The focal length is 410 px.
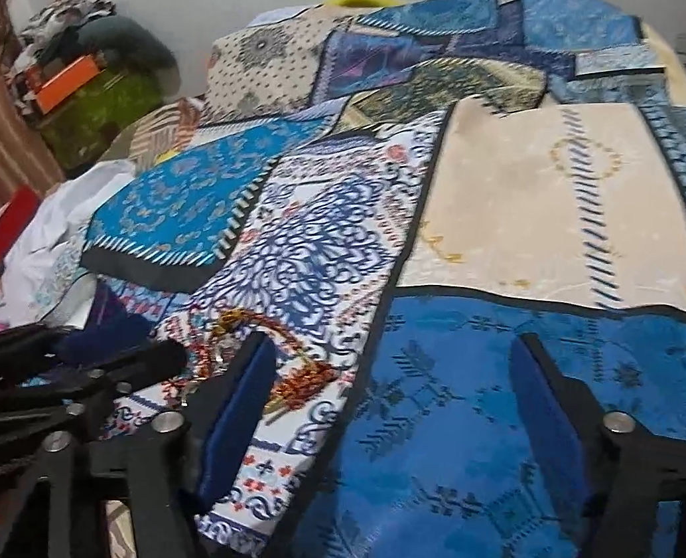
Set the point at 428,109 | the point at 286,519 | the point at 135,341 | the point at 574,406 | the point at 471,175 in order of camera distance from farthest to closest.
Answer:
the point at 428,109
the point at 471,175
the point at 135,341
the point at 286,519
the point at 574,406

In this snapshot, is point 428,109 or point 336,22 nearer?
point 428,109

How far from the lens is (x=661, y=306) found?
5.73 inches

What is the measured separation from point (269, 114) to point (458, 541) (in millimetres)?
595

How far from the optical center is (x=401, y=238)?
221 mm

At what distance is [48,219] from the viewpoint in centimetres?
77.5

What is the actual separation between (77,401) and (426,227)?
0.619 feet

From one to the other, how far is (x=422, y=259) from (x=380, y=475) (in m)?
0.116

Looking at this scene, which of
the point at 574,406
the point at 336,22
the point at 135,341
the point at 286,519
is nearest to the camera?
the point at 574,406

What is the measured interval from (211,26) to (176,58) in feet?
0.826

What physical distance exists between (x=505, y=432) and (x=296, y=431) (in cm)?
7.7

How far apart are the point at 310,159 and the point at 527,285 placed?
232 millimetres

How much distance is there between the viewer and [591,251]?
0.622ft

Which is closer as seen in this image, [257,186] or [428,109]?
[257,186]

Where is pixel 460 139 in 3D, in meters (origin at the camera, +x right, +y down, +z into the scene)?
(0.079, -0.094, 0.258)

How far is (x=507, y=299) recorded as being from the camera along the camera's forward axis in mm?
169

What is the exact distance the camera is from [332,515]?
0.366ft

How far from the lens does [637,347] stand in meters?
0.132

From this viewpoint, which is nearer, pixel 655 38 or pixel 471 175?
pixel 471 175

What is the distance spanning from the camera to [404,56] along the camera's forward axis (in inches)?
22.88

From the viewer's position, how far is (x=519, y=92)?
332mm

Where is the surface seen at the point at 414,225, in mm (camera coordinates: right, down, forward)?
(39, -29, 224)

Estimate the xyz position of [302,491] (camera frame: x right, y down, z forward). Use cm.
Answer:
(-1.5, 7.1, 12.4)
